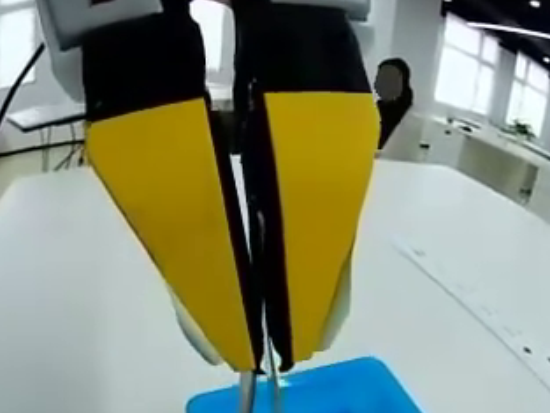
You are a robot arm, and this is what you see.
- the spot at (464, 92) z distance from camera: 487 cm
- range delta the spot at (468, 72) minus the spot at (171, 396): 458 cm
- the spot at (420, 398) distance from viewpoint: 24 cm
